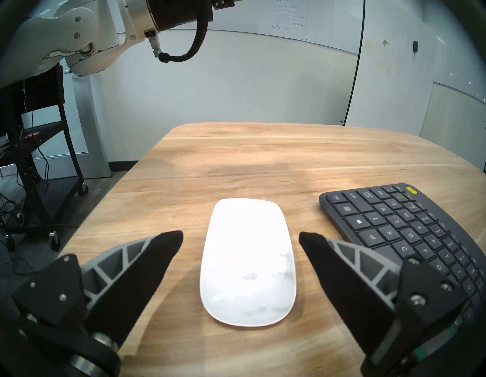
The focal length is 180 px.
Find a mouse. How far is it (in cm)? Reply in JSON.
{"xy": [248, 262], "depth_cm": 11.6}
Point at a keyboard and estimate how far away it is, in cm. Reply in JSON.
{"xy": [410, 231], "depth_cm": 13.2}
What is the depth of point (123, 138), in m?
1.653
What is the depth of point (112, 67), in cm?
134.0
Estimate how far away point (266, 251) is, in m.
0.124
